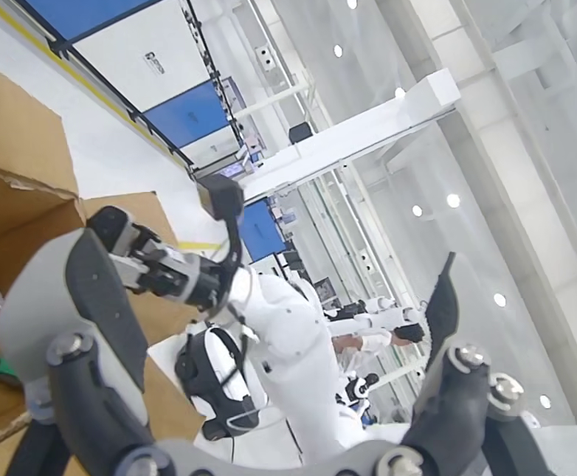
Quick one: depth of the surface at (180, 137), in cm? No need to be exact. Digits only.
486
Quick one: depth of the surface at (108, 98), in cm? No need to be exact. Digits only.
342
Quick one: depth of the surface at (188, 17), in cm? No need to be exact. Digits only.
296
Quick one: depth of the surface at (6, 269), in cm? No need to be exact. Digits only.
47
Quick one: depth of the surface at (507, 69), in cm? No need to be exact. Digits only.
462
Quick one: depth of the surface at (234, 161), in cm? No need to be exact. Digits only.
627
